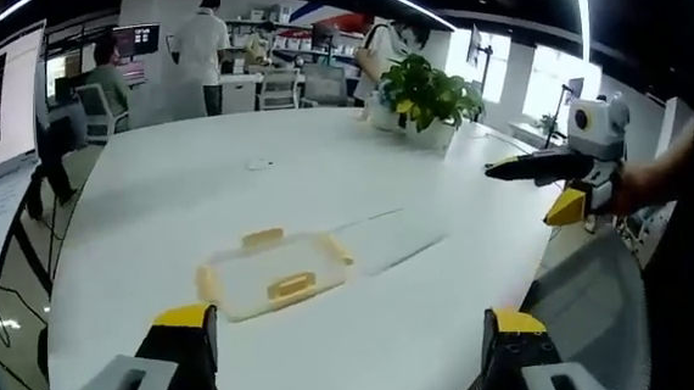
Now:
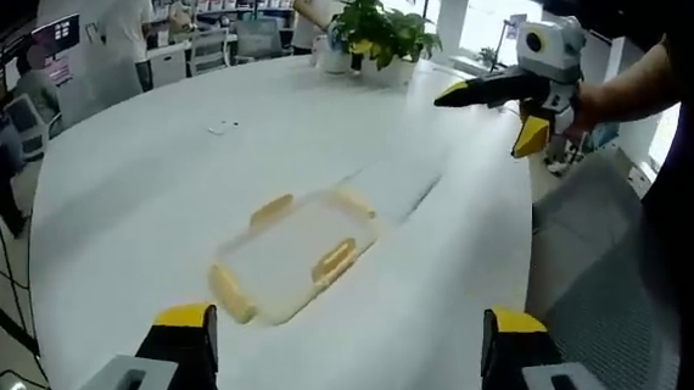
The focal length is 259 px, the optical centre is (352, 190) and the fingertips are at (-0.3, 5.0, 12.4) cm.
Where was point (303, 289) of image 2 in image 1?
[262, 303]
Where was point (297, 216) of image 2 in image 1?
[287, 248]
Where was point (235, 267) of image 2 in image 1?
[219, 273]
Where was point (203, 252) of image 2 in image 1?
[202, 257]
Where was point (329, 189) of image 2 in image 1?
[321, 233]
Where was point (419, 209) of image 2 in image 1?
[398, 266]
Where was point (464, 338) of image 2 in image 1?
[406, 379]
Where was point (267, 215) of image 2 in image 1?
[258, 241]
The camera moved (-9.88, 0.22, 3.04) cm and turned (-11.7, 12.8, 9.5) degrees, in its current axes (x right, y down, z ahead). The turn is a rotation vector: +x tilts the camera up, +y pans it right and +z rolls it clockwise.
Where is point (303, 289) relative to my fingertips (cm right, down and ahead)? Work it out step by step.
Same point in image 1: (262, 303)
Lens distortion: too large to triangulate
Depth ≈ 23.5 cm
Right of the camera ≈ -4.8 cm
Down from the camera ≈ 9.6 cm
Offset = (right, down, depth) - fingertips = (-4.8, 9.6, 23.5) - (-0.3, 5.0, 12.4) = (-4.5, 4.6, 11.1) cm
If I closed now, would that point be between the fingertips? no
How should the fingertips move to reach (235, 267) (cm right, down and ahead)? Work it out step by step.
Same point in image 1: (219, 273)
Lens distortion: too large to triangulate
Depth ≈ 24.1 cm
Right of the camera ≈ -12.2 cm
Down from the camera ≈ 8.0 cm
Offset = (right, down, depth) - fingertips = (-12.2, 8.0, 24.1) - (-0.3, 5.0, 12.4) = (-11.9, 3.0, 11.7) cm
If I closed now, would that point be between the fingertips? no
